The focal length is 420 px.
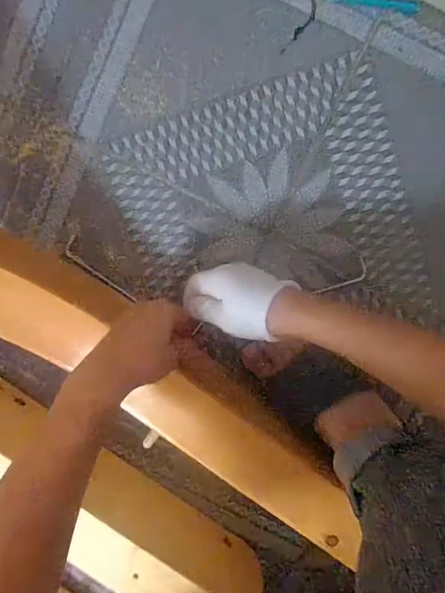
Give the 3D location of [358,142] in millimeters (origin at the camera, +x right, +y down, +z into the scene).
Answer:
(153, -174, 467)

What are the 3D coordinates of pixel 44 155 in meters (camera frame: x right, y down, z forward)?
(-0.214, -0.170, 0.513)

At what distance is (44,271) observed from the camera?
510 millimetres

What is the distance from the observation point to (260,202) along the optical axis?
1.610 ft

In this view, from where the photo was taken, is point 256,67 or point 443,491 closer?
point 443,491

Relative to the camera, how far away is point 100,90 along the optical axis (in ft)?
1.60

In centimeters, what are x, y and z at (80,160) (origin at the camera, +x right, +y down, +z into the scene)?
(-16.9, -16.3, 50.8)

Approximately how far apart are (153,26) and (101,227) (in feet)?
0.77

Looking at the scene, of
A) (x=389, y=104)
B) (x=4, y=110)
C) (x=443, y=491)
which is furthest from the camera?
(x=4, y=110)

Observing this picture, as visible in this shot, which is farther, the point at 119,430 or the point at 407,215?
the point at 119,430

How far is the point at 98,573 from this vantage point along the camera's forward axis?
1.559 feet

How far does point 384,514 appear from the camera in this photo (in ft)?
1.09

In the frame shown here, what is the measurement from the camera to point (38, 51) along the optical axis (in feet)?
1.61

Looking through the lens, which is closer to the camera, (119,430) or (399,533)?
(399,533)

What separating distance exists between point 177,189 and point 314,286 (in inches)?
7.85

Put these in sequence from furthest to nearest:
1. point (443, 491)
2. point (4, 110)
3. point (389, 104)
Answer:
point (4, 110) > point (389, 104) > point (443, 491)

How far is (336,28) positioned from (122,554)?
62.2 cm

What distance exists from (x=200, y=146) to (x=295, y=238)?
0.503ft

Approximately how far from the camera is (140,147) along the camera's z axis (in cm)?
49.7

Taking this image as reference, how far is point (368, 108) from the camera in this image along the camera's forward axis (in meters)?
0.46

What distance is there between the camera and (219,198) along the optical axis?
0.49 m

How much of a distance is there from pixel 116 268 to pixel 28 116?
206 millimetres

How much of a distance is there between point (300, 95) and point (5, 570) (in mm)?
491
